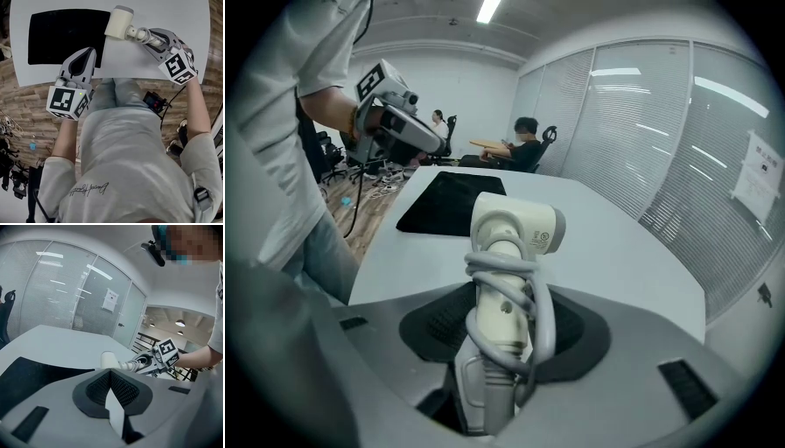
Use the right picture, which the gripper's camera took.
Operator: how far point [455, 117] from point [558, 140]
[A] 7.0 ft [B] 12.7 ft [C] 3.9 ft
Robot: [A] 7.0 ft
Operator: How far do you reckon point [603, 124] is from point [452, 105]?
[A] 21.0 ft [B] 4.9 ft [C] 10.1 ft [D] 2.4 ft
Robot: [C] 10.1 ft
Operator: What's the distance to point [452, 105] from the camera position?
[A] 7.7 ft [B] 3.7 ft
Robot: [A] 7.7 ft
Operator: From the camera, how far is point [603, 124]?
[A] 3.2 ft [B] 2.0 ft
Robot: [A] 3.2 ft
